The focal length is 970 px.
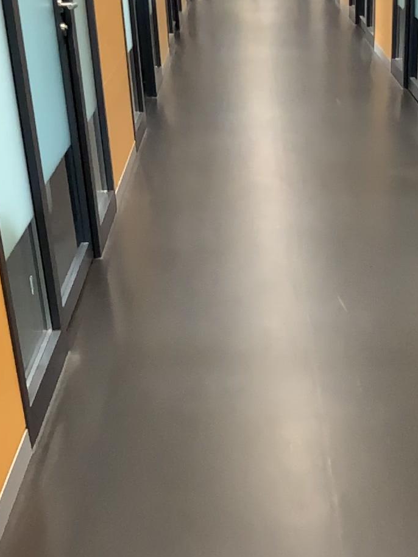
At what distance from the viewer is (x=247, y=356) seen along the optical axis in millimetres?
3254

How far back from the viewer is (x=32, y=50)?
9.91ft

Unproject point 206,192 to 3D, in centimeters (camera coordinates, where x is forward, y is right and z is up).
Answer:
(492, -1, 43)

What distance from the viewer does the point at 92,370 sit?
3.22 metres

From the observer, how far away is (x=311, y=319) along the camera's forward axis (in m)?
3.50

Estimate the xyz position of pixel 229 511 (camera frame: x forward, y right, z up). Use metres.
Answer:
(2.44, 0.05, -0.59)

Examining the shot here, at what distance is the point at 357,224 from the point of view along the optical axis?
4417 mm

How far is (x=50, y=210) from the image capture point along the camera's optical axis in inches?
133

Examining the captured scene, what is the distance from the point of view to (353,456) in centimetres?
263

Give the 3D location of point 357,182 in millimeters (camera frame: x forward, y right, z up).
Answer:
(4946, 757, 487)

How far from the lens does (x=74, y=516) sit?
246 cm

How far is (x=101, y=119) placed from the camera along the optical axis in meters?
4.64
